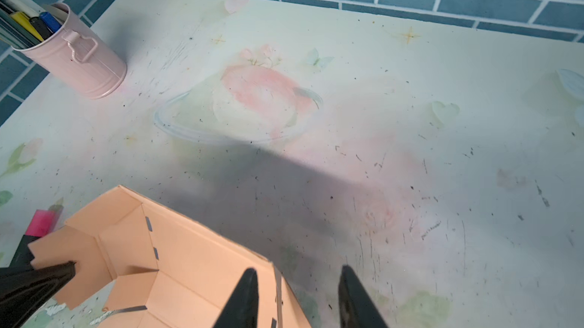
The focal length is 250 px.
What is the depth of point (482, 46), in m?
0.380
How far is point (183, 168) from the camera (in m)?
0.372
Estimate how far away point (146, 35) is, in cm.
53.3
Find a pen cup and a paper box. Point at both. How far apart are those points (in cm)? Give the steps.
Pen cup: at (72, 54), depth ~ 39.5 cm
Paper box: at (124, 229), depth ~ 23.4 cm
Gap across the image ~ 27.4 cm
Depth gap = 39.5 - 23.4 = 16.1 cm
Total distance = sqrt(gap across the image**2 + depth gap**2) = sqrt(27.4**2 + 16.1**2) = 31.8 cm
